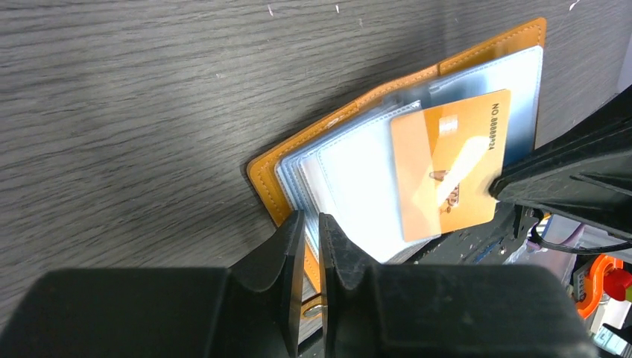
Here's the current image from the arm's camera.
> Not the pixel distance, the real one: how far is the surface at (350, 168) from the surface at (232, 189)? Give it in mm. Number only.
53
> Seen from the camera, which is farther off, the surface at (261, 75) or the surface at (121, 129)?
surface at (261, 75)
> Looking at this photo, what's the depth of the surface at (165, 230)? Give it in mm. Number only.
121
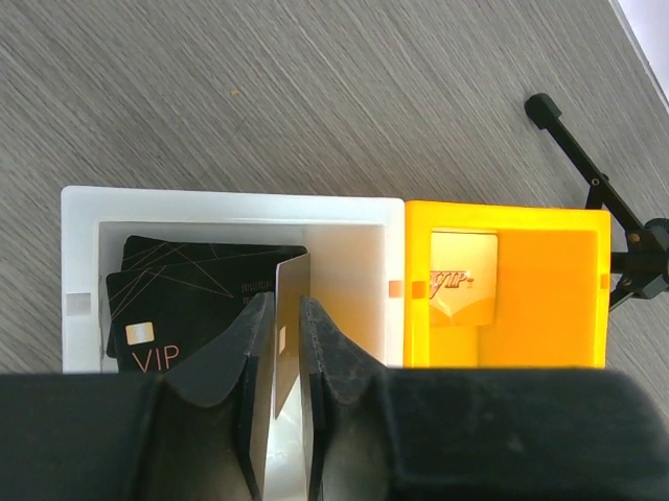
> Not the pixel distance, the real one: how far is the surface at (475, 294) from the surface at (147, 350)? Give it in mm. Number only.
187
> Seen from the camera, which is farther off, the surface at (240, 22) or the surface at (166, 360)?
surface at (240, 22)
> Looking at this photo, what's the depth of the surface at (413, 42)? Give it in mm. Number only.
274
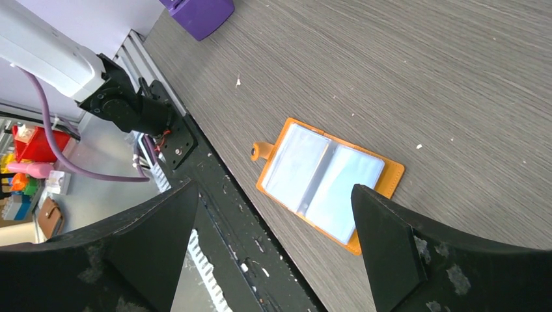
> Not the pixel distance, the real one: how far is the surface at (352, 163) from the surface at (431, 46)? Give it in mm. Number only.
148
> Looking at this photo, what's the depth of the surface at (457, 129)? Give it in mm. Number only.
267
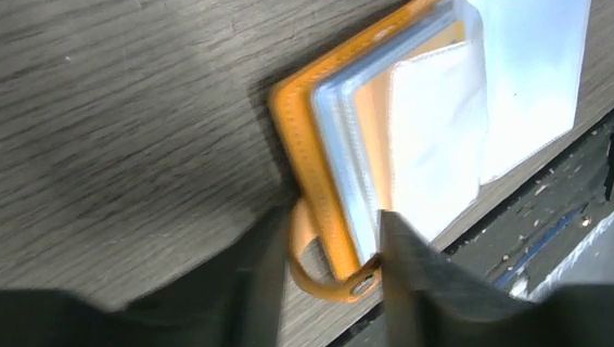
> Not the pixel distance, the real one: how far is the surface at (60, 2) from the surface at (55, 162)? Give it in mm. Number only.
36
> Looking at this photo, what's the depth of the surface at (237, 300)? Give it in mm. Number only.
81
